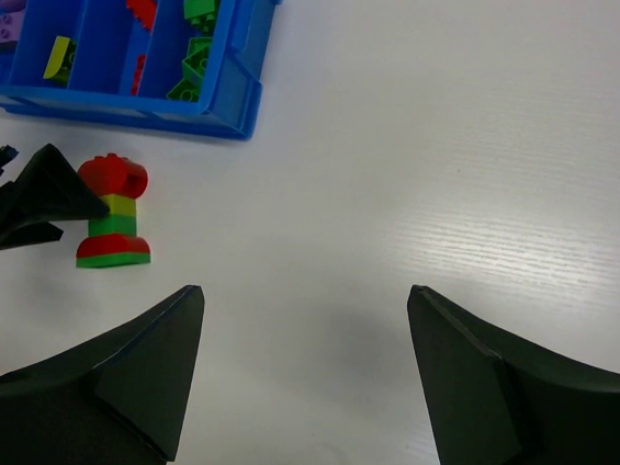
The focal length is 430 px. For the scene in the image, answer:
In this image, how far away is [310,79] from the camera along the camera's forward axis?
15.26 inches

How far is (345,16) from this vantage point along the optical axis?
38.3cm

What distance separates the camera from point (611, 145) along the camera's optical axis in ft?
1.000

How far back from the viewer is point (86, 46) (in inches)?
16.16

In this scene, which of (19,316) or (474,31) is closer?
(474,31)

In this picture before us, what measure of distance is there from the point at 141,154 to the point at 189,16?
141 mm

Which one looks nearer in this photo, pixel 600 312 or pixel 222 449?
pixel 600 312

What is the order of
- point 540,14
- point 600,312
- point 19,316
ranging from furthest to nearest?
point 19,316
point 540,14
point 600,312

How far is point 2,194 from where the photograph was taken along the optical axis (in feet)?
1.046

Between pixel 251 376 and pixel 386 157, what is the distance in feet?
0.726

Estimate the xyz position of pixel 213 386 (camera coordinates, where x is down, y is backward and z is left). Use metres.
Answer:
(0.139, -0.388, 0.087)

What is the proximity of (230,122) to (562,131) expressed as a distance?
0.262 meters

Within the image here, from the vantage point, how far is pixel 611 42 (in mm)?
311

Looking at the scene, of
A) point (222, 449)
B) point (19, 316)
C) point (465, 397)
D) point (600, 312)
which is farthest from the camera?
point (19, 316)

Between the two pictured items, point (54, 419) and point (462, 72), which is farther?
point (462, 72)

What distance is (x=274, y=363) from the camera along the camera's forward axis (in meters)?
0.371

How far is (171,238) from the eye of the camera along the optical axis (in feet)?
1.375

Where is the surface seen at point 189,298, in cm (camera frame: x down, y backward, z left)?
(2.0, -13.2, 3.7)

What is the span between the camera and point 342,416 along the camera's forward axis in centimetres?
34.7

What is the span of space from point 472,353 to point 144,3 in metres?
0.450

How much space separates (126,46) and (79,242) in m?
0.213

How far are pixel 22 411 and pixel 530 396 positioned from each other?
0.074 metres

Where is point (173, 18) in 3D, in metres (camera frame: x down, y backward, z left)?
(-0.197, -0.394, 0.125)
